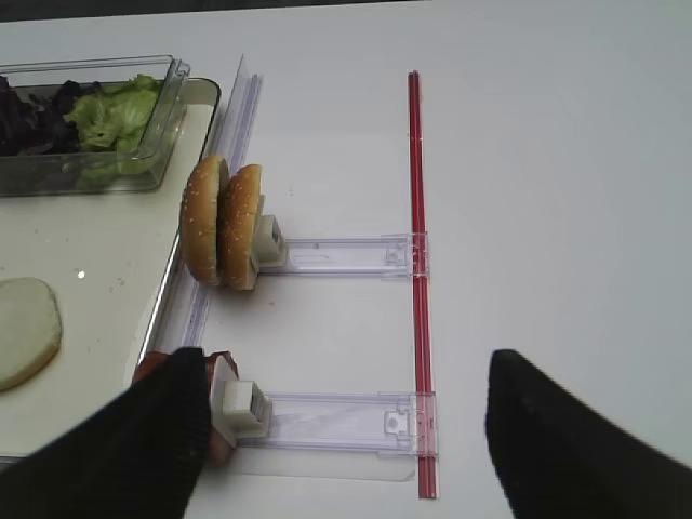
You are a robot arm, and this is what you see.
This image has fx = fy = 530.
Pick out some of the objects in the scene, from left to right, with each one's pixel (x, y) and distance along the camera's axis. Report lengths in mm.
1. round beige patty: [30, 324], 378 mm
2. purple lettuce: [35, 124], 477 mm
3. beige tray: [104, 257], 428 mm
4. green lettuce: [116, 118], 491 mm
5. clear plastic container: [143, 167], 451 mm
6. white plastic block: [247, 410], 299 mm
7. white plastic block: [269, 247], 387 mm
8. clear plastic rail: [383, 424], 331 mm
9. red rod: [427, 482], 309 mm

